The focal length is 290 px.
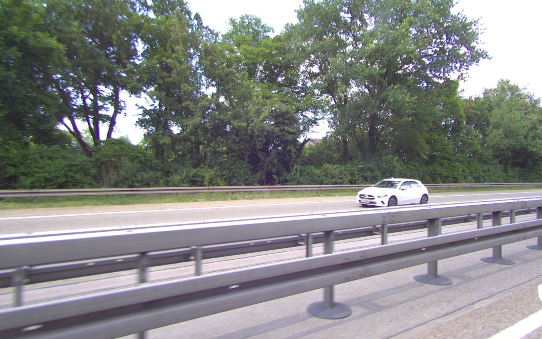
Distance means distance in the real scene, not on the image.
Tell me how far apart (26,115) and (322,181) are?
19.4 m

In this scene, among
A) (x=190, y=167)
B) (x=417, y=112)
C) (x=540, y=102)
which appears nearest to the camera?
(x=190, y=167)

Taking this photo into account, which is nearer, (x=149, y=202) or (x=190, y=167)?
(x=149, y=202)

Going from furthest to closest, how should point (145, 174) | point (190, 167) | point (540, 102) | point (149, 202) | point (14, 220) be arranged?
point (540, 102) > point (190, 167) > point (145, 174) > point (149, 202) > point (14, 220)

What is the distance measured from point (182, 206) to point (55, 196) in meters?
6.09

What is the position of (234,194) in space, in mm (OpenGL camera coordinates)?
(-2157, -1425, -17463)

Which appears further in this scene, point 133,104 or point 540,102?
point 540,102

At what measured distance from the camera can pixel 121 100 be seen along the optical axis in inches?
763

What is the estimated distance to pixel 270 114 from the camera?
2145 centimetres

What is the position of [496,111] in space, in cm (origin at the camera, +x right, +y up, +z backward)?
(2849, 701, -3712)

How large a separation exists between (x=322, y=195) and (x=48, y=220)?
47.9 feet

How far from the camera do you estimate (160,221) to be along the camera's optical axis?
962cm

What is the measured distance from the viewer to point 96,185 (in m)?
16.2

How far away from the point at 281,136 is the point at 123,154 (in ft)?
35.4

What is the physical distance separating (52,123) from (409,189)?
1867 cm

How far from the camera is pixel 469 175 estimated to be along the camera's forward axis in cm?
3518

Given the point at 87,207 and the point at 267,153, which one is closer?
the point at 87,207

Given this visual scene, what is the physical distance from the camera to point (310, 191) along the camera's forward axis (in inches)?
797

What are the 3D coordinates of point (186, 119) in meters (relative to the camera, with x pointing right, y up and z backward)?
(-5.59, 3.17, -19.30)

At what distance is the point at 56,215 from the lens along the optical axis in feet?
33.4

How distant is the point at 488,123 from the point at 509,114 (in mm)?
2297

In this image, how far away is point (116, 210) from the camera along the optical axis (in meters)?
11.6

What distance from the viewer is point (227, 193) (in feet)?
57.9
